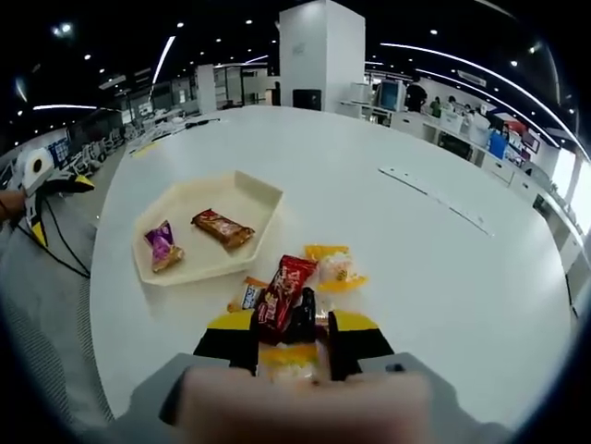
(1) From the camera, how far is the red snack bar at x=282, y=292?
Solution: 6 inches
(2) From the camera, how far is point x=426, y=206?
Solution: 11 inches
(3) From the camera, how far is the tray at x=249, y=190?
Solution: 11 inches
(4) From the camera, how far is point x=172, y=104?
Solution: 173 inches
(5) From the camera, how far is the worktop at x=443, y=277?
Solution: 7 inches
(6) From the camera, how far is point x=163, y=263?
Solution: 7 inches
